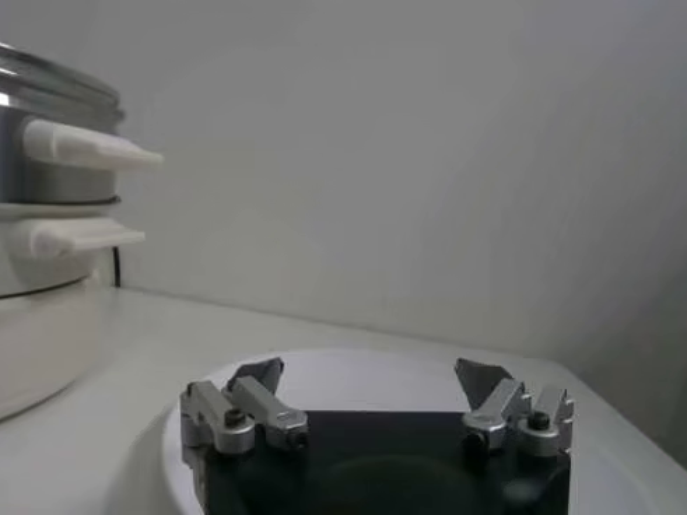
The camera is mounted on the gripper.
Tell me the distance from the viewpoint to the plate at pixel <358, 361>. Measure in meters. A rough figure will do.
0.44
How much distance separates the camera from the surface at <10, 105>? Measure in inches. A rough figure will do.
10
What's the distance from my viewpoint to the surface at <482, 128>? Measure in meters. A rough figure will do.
0.59
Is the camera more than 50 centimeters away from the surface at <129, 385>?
No
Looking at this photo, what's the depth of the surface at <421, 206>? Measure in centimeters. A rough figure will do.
61
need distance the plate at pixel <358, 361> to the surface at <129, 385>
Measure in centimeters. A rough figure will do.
20
